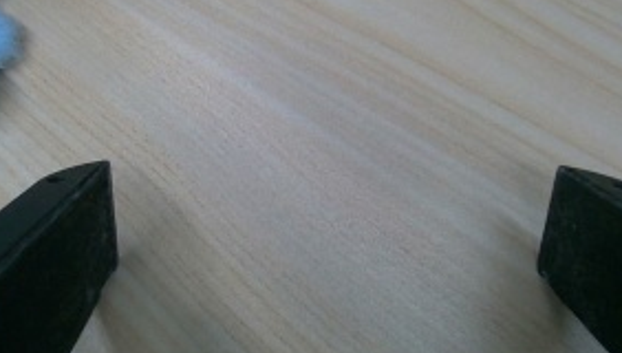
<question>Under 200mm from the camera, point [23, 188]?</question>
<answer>Yes</answer>
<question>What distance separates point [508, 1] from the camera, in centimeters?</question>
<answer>It's about 13.4cm away.</answer>
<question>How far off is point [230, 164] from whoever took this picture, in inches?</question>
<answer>It's 4.3in away.</answer>
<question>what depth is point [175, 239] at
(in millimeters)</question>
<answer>I'd say 101mm.</answer>
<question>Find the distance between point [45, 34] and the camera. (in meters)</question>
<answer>It's 0.121m away.</answer>
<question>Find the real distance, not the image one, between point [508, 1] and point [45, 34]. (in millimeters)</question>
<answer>Straight line: 127mm.</answer>
